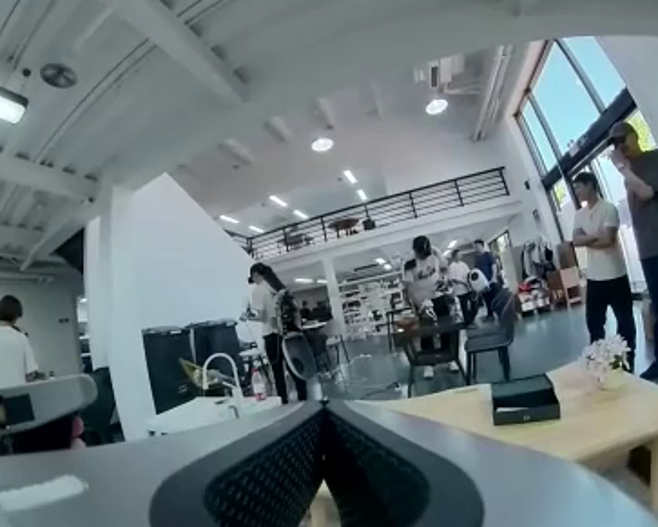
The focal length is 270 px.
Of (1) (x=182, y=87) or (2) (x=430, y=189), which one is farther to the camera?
(2) (x=430, y=189)

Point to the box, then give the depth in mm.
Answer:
(522, 397), 837 mm

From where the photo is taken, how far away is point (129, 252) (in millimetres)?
2112

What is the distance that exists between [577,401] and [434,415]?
0.565m

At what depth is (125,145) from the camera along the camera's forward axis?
1898 mm

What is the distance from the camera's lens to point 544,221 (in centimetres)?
470.7

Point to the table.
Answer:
[580,430]

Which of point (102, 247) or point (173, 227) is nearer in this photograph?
point (102, 247)

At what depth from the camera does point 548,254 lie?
460.1 centimetres

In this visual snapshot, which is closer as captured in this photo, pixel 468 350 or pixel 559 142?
pixel 468 350

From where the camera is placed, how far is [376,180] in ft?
23.431

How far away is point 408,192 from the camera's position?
677.8 centimetres

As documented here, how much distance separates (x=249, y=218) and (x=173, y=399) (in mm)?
6593

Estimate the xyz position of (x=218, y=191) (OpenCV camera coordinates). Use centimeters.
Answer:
(-346.1, -228.4, 822.4)

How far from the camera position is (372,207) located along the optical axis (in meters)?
7.157

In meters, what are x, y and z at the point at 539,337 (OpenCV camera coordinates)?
(2.736, 0.954, 3.001)

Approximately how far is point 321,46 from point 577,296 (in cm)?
539.6

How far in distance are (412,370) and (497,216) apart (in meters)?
5.260

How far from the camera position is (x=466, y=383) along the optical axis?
2.070 meters
